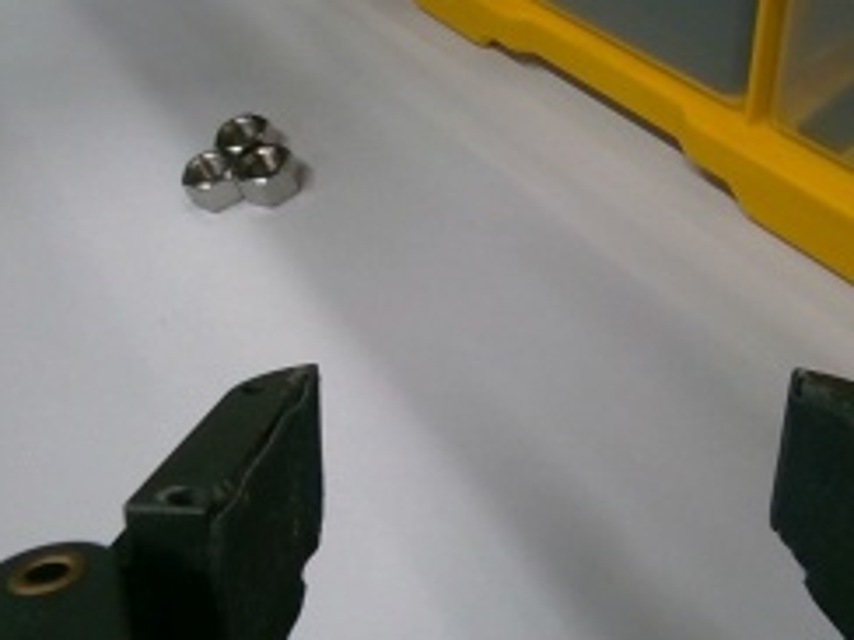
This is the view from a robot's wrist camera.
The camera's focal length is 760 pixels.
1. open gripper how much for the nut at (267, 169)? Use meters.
0.023 meters
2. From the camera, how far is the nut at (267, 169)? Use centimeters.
27.5 centimeters
